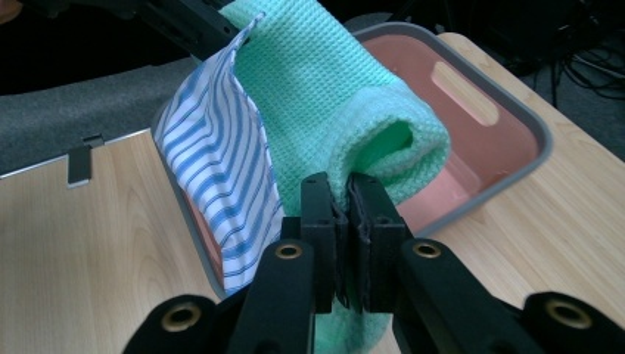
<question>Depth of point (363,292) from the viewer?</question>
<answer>Looks like 81 millimeters.</answer>
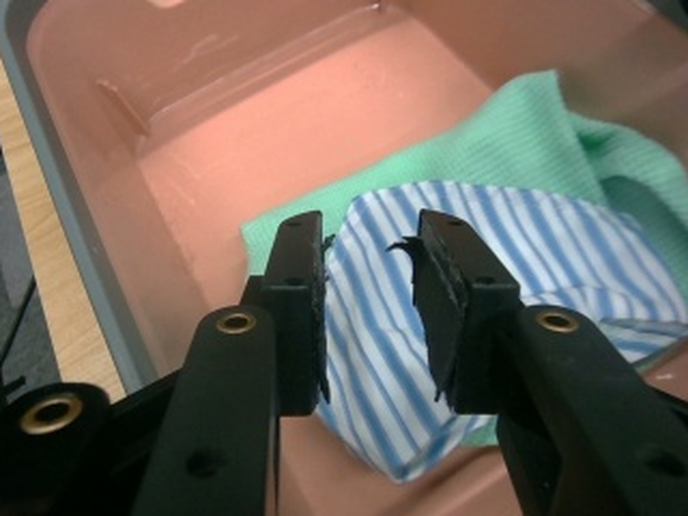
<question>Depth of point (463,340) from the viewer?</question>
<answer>Looks like 86 millimeters.</answer>
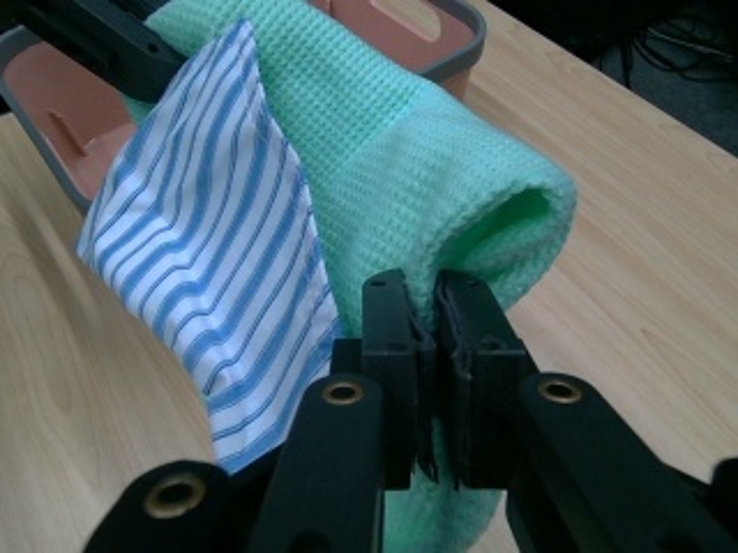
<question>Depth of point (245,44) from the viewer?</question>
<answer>Looks like 122 millimeters.</answer>
